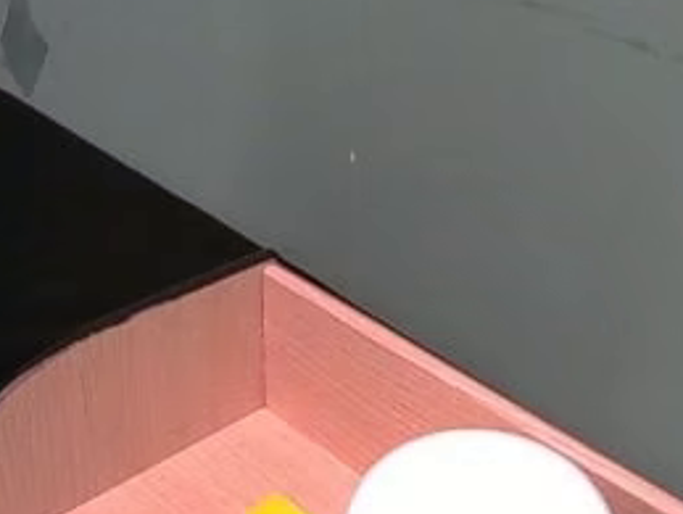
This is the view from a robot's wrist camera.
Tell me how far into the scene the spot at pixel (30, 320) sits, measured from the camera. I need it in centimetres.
About 53.7 cm from the camera.
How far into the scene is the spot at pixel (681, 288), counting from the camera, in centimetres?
Roughly 40.5 cm from the viewpoint.
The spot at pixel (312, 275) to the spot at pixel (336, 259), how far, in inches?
I'd say 1.1 in.
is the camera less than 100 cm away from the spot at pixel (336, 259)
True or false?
True.
